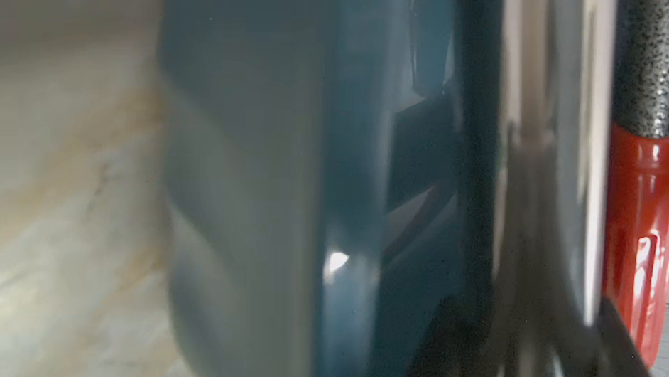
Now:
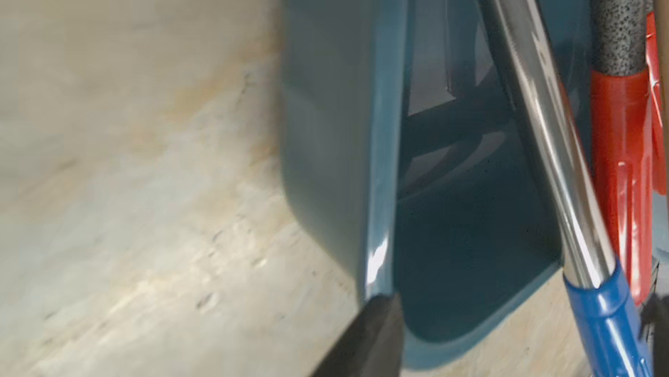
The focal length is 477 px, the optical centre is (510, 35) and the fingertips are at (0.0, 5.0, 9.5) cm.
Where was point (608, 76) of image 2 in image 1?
[638, 137]
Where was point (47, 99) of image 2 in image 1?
out of view
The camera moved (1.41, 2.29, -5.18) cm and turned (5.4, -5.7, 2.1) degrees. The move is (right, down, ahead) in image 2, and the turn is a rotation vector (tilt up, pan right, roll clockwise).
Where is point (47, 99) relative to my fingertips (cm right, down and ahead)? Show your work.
Same point in image 1: out of view, so can't triangulate
Depth by eye ≈ 10.8 cm
Right of the camera ≈ -10.5 cm
Down from the camera ≈ 1.3 cm
Offset = (right, down, depth) − fingertips = (-10.5, 1.3, 10.8) − (0.0, 5.0, 9.5) = (-10.5, -3.7, 1.3) cm
If I closed now, would that point be between the fingertips? no
